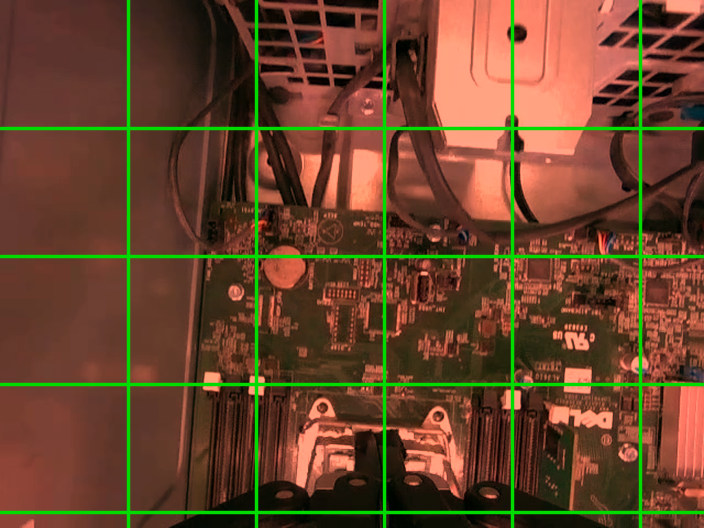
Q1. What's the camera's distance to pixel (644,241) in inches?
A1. The photo places pixel (644,241) at a depth of 8.3 inches.

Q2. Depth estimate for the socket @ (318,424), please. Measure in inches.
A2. The z-distance from the camera to the socket @ (318,424) is 7.8 inches.

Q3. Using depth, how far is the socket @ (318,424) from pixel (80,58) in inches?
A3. Measured in 3D, the distance from the socket @ (318,424) to pixel (80,58) is 6.4 inches.

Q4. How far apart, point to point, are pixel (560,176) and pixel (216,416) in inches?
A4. The distance separating pixel (560,176) and pixel (216,416) is roughly 8.3 inches.

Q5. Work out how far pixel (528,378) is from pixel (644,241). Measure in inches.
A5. A string stretched from pixel (528,378) to pixel (644,241) would measure 3.5 inches.

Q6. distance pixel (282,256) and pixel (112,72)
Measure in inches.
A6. The direct distance between pixel (282,256) and pixel (112,72) works out to 4.0 inches.

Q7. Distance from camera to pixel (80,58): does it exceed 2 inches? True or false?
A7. true

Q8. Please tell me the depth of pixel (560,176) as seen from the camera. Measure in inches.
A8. The estimated depth of pixel (560,176) from the camera is 8.9 inches.

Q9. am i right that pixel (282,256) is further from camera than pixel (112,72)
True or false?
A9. true

